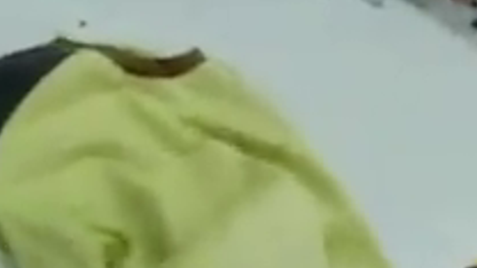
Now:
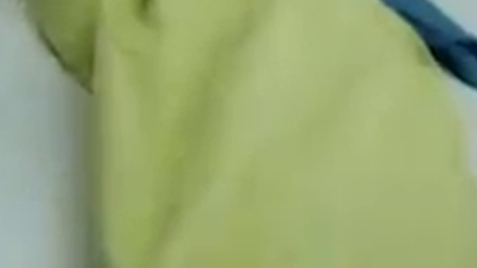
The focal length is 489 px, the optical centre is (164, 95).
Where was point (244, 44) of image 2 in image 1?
out of view
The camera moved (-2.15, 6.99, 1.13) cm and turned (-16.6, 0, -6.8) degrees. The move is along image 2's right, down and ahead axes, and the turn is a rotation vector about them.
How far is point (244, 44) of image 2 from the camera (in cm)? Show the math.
Same point in image 1: out of view, so can't triangulate
Depth by eye ≈ 21.5 cm
